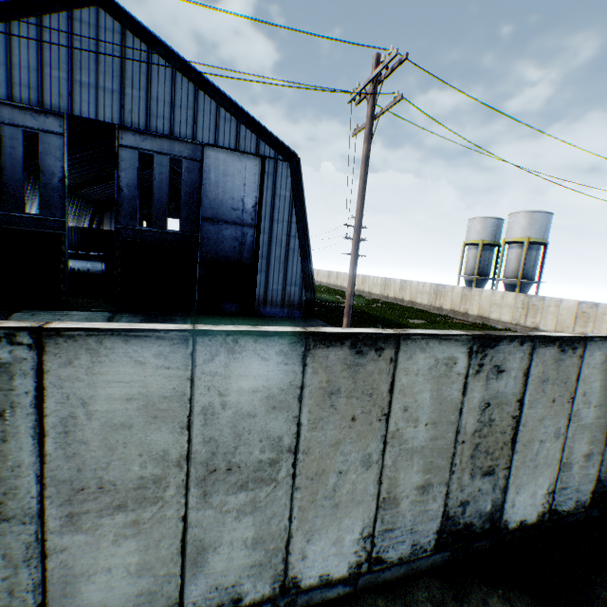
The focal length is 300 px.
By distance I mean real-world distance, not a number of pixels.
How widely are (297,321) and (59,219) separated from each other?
1481cm

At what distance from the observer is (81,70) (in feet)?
52.9

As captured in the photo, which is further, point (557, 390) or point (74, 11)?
point (74, 11)

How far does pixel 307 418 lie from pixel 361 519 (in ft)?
5.77

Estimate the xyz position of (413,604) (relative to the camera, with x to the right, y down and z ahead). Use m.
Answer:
(1.54, 4.19, 4.23)

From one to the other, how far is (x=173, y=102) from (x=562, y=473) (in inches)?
896

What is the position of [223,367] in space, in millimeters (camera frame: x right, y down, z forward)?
(-825, 659, 3123)

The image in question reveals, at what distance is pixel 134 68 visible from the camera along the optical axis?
16859 millimetres

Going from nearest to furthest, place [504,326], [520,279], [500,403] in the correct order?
[500,403] < [504,326] < [520,279]

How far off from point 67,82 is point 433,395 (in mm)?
22596

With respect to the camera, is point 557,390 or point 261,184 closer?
point 557,390

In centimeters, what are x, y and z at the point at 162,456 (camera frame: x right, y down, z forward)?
(-142, 154, 306)

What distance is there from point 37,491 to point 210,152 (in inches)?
775

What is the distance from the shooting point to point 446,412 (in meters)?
4.24

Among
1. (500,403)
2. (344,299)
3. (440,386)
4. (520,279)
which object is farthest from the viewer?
(344,299)

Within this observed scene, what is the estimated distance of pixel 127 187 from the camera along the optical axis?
17.5 metres

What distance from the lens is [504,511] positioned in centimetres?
500

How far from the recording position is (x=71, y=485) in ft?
9.27

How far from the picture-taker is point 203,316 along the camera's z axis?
1942cm

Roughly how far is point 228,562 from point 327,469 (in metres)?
1.51

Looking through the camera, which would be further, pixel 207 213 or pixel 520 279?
pixel 520 279

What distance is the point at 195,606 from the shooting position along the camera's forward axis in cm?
343

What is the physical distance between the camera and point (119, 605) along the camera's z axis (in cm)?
314
